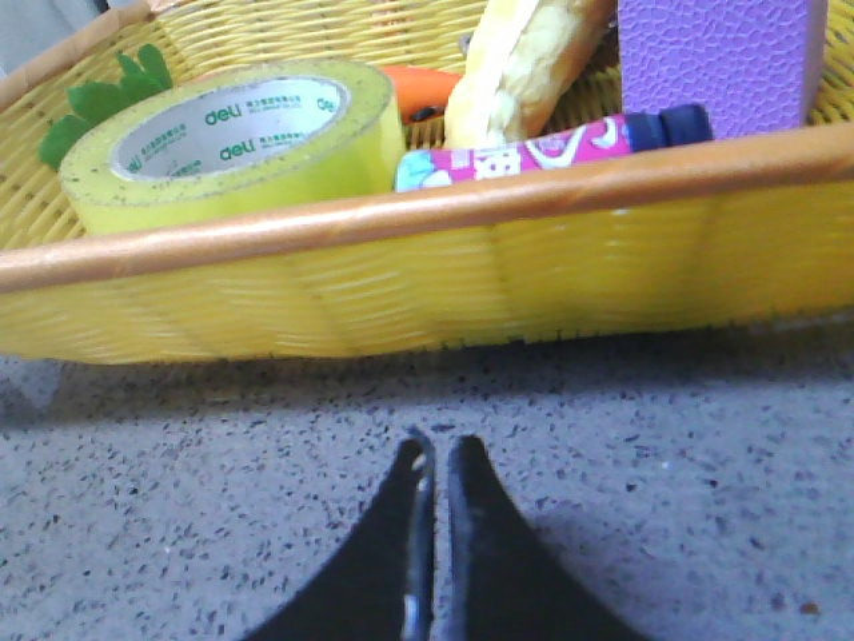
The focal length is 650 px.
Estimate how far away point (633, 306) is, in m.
0.159
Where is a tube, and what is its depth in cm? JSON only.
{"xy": [553, 147], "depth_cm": 16.7}
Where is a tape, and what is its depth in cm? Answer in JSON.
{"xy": [234, 142], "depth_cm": 26.3}
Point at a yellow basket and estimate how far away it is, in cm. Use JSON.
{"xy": [402, 212], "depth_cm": 12.4}
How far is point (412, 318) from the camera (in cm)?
16.6
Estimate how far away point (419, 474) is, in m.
0.098
